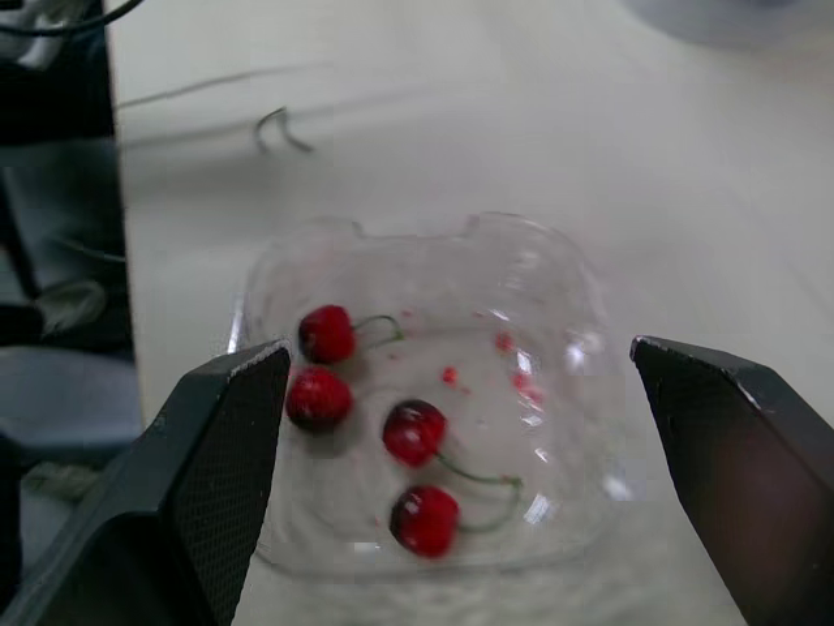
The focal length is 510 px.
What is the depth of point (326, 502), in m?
0.25
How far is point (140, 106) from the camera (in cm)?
37.9
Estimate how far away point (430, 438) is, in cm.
24.5
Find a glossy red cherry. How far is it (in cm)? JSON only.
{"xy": [424, 514], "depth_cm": 23.4}
